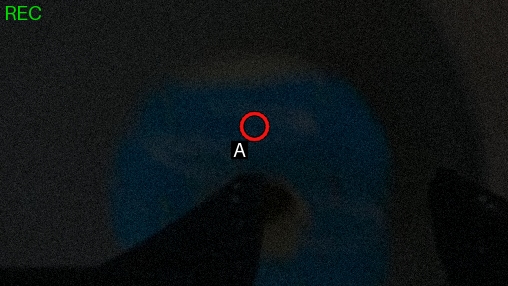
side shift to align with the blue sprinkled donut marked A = left: 0.9 inches
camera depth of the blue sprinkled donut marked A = 4.0 inches
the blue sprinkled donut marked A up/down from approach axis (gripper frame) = up: 0.7 inches
